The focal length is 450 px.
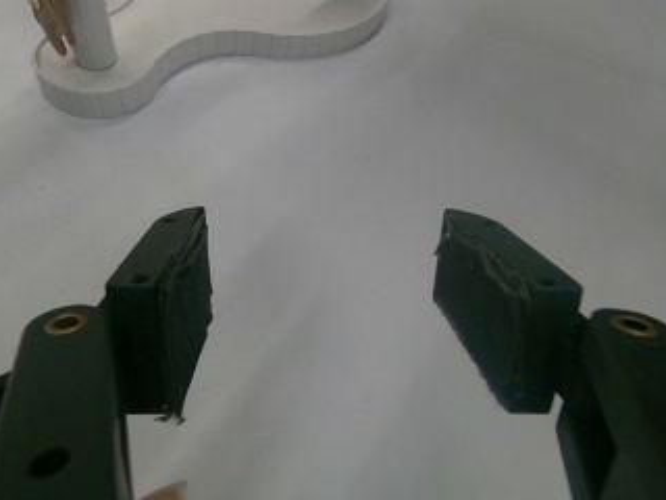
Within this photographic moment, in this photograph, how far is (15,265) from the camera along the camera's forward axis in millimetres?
166

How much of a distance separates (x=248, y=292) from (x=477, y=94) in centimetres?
19.4

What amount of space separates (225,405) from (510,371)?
107 mm

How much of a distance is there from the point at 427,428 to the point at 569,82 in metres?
0.26

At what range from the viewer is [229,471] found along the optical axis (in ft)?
0.48

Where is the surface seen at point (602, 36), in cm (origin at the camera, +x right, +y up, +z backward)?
(20.0, 15.9, -35.2)

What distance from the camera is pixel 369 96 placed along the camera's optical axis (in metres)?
0.26

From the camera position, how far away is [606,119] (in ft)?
0.98

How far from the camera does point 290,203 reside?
21.0 cm

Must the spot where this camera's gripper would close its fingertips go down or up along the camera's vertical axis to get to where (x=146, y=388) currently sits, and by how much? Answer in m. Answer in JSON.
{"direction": "down", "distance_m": 0.029}

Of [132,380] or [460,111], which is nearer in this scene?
[132,380]

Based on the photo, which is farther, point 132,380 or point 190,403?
point 190,403

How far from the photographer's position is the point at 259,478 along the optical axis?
0.487 feet

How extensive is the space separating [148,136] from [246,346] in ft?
0.38

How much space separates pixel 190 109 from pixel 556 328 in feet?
0.67

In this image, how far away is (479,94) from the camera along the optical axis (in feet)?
0.93

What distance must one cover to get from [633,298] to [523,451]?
0.10 meters

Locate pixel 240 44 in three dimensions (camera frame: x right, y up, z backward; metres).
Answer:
(-0.053, 0.116, -0.251)

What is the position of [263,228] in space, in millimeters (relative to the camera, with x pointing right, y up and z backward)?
(-31, 10, -200)

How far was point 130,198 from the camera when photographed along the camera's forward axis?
192 millimetres

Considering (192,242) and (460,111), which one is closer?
(192,242)

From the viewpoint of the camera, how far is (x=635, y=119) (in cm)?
30.4

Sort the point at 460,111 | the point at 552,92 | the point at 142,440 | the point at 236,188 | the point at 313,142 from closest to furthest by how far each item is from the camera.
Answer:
the point at 142,440 → the point at 236,188 → the point at 313,142 → the point at 460,111 → the point at 552,92

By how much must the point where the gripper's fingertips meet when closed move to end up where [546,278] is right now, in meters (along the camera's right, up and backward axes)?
(0.041, -0.009, 0.026)

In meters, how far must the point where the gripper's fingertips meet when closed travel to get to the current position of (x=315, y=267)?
0.09

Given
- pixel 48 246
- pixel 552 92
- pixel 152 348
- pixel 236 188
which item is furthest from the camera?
pixel 552 92

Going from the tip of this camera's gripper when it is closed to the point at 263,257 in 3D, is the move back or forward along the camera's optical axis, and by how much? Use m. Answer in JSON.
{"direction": "forward", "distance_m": 0.084}
